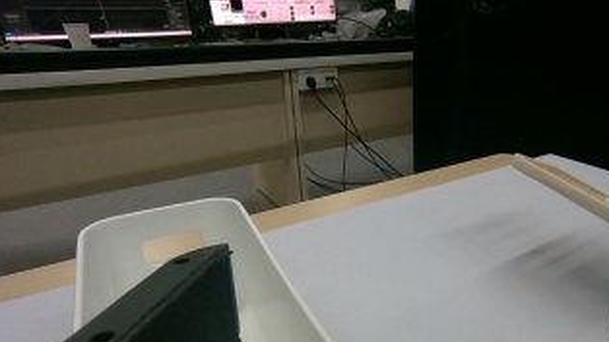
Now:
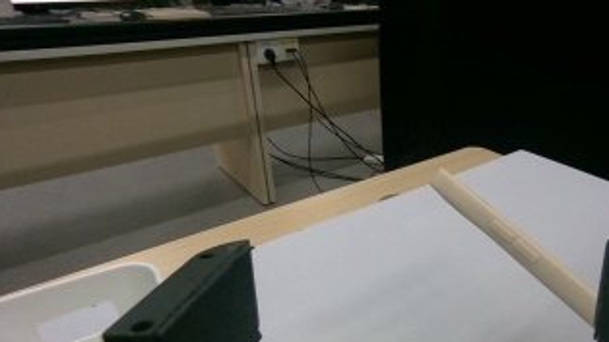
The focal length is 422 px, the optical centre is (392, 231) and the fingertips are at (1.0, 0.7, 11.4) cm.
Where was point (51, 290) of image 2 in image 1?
[150, 215]
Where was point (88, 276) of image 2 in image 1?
[180, 207]
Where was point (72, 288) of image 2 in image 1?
[169, 215]
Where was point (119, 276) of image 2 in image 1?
[210, 208]
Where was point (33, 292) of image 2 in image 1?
[134, 215]
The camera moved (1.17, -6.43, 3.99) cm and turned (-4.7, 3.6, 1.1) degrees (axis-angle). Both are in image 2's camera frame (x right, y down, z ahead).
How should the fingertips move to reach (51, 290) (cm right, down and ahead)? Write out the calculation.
Same point in image 1: (150, 215)
Lens distortion: small
Without the rotation = (150, 215) rotated by (4.7, -3.6, -1.1) degrees = (111, 184)
Shift in y = 184 - 290 = -106 px
Pixels from centre = 184 - 231 = -47 px
Depth = (focal length · move down - pixels from centre · move ahead) / shift = (422 · (-6.43) - (-47) · 3.99) / (-106) = (-2713.46 - (-187.53)) / (-106) = -2525.93 / (-106) = 23.8 cm
Right of the camera ≈ -19.5 cm
Down from the camera ≈ 3.4 cm
From the fingertips = (right, down, depth) - fingertips = (-19.5, 3.4, 23.8) - (1.0, 0.7, 11.4) = (-20.5, 2.7, 12.4) cm
Would the fingertips close on that exact spot? no
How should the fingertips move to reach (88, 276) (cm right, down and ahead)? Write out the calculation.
Same point in image 1: (180, 207)
Lens distortion: small
Without the rotation = (180, 207) rotated by (4.7, -3.6, -1.1) degrees = (143, 175)
Shift in y = 175 - 276 = -101 px
Pixels from centre = 175 - 231 = -56 px
Depth = (focal length · move down - pixels from centre · move ahead) / shift = (422 · (-6.43) - (-56) · 3.99) / (-101) = (-2713.46 - (-223.44)) / (-101) = -2490.02 / (-101) = 24.7 cm
Right of the camera ≈ -18.0 cm
Down from the camera ≈ 2.7 cm
From the fingertips = (right, down, depth) - fingertips = (-18.0, 2.7, 24.7) - (1.0, 0.7, 11.4) = (-19.0, 2.0, 13.3) cm
Would the fingertips close on that exact spot? no
